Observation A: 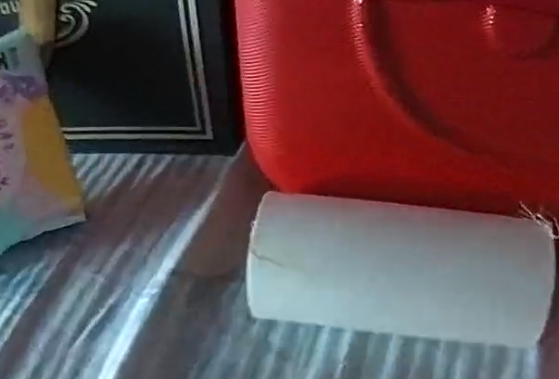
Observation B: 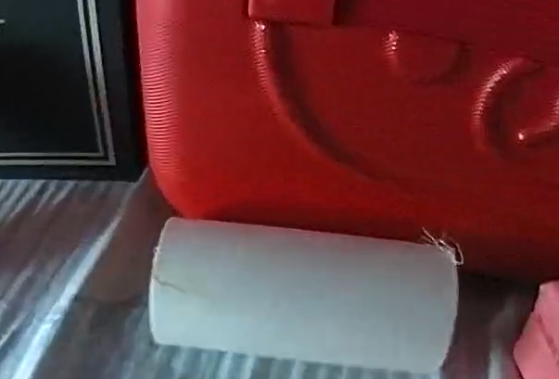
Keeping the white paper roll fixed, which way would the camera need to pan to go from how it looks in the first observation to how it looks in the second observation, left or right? right
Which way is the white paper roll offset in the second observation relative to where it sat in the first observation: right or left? left
